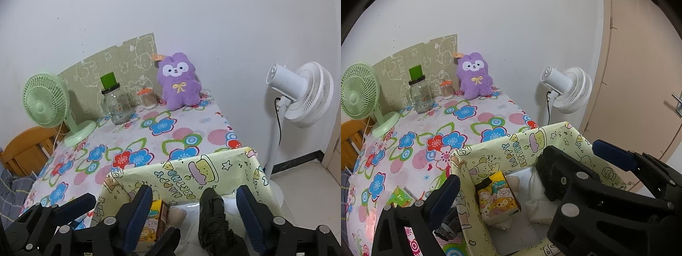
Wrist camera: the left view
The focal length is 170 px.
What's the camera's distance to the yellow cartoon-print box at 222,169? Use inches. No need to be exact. I'd estimate 8 inches.
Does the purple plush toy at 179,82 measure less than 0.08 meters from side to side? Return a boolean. false
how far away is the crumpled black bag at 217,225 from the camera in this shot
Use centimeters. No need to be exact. It's 15 centimeters away.
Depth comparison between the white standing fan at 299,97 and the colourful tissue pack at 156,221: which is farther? That would be the white standing fan.
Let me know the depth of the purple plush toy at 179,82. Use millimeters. About 510 millimeters.
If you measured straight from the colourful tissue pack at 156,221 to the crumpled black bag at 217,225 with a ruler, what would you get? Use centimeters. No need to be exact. Looks like 8 centimeters.
